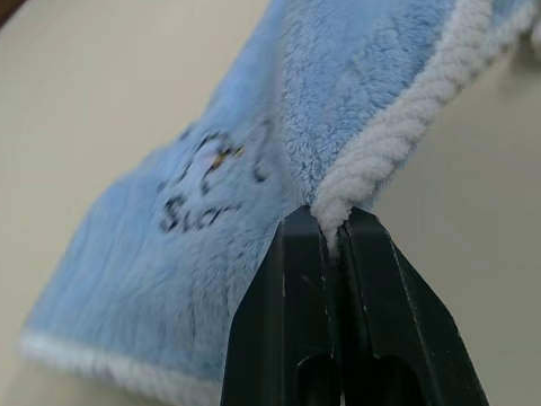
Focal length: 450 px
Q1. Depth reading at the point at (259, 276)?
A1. Approximately 0.072 m.

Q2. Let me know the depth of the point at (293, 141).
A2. Roughly 0.111 m.

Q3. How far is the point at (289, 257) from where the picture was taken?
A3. Somewhere near 0.072 m.

